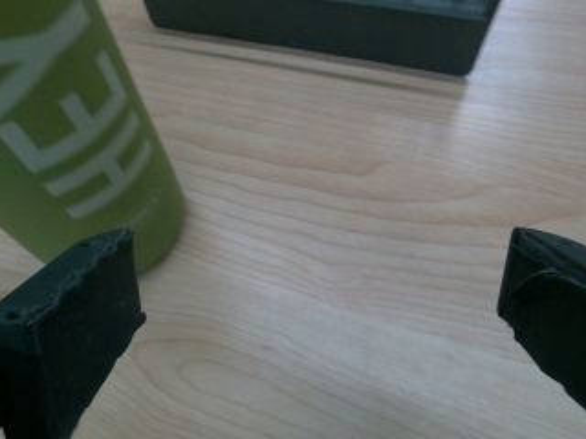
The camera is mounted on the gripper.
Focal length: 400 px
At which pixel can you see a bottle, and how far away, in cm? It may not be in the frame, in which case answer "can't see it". (35,119), 10.5 cm
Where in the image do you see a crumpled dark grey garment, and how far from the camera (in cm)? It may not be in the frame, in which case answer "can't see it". can't see it
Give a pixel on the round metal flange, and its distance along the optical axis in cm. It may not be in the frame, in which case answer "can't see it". can't see it
